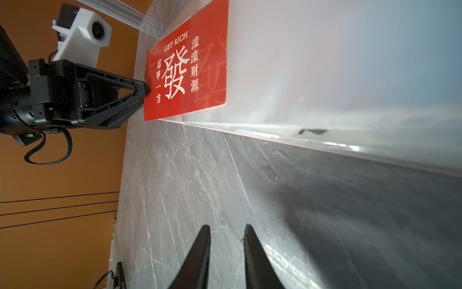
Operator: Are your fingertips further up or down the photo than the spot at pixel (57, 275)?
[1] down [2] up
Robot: [2]
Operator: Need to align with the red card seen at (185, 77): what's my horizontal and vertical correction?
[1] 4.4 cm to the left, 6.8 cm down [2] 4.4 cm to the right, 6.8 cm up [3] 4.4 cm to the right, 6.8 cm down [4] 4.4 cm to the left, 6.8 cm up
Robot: [4]
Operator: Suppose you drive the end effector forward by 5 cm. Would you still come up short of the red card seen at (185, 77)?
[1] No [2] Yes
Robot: [2]
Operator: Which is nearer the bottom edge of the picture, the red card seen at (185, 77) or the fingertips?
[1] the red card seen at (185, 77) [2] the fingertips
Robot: [2]
